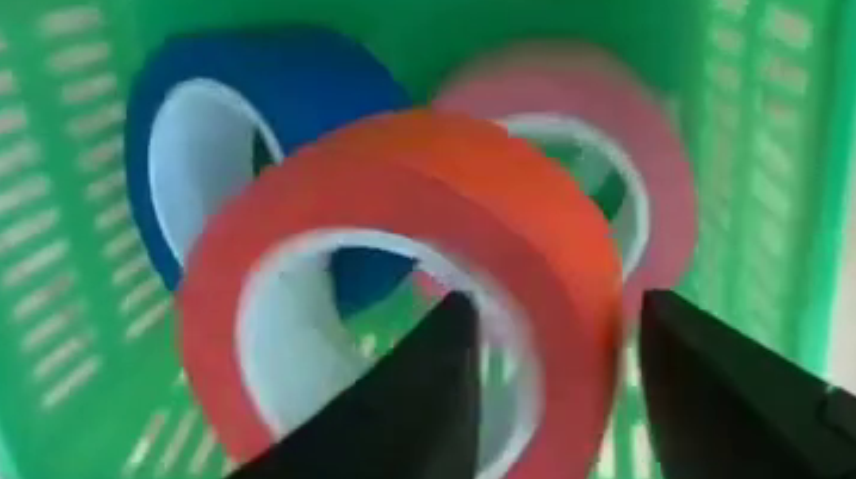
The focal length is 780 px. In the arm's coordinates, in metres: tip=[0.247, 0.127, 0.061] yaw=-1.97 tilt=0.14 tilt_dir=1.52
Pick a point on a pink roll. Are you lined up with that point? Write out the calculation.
Pink roll: at (609, 151)
Spot straight below the gripper: (580, 337)
Offset right in the picture: about 0.003 m
Offset up in the picture: about 0.011 m
Picture right, in the arm's axes = (cos(yaw), sin(yaw)) = (cos(-1.97), sin(-1.97)) = (-0.389, -0.921)
Picture up, in the arm's axes = (-sin(yaw), cos(yaw)) = (0.921, -0.389)
Move = offset right * picture right + offset up * picture up = 0.003 * (-0.389, -0.921) + 0.011 * (0.921, -0.389) = (0.009, -0.007) m
New position = tip + move = (0.247, 0.127) + (0.009, -0.007) = (0.256, 0.120) m
Length of the move = sqrt(0.009^2 + (-0.007)^2) = 0.011 m
Lined up (within 0.02 m)? 0.011 < 0.02, so yes
